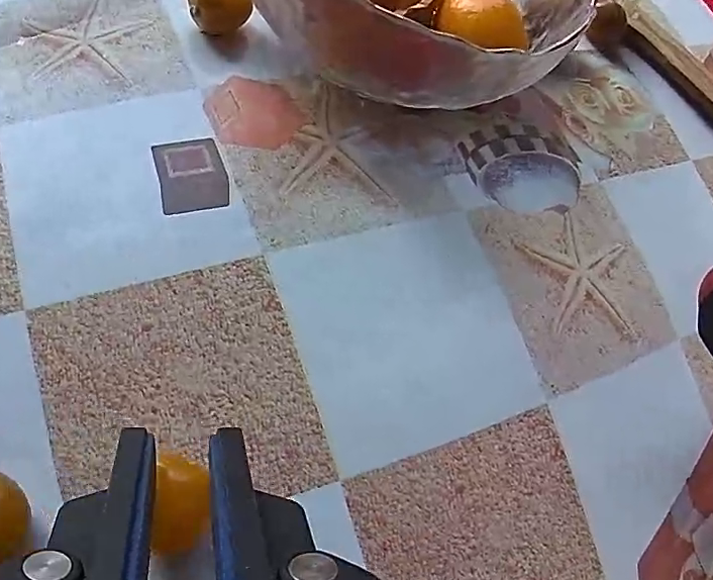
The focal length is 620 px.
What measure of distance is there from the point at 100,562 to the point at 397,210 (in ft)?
0.448

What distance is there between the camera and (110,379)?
143 millimetres

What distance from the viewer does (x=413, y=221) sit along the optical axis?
0.617 feet

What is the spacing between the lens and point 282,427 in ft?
0.495

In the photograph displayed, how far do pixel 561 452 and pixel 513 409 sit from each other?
0.020 meters

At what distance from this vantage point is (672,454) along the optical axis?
180mm

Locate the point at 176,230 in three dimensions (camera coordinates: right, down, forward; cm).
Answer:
(-4.9, -1.6, 16.5)

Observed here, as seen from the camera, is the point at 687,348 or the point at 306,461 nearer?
the point at 306,461

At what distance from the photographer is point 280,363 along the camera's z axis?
15.8 centimetres

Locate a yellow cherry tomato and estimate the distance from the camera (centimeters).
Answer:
(180,503), 12.1 centimeters

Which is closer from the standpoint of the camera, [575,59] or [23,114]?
[23,114]

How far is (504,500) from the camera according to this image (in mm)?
159

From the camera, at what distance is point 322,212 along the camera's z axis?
0.593 ft

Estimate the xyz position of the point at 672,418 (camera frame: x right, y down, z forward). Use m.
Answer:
(0.107, 0.041, 0.186)

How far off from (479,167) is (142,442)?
0.145 metres

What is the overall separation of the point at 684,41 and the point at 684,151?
0.090 metres

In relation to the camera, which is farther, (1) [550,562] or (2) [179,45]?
(2) [179,45]

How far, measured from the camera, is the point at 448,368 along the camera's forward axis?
0.170 meters
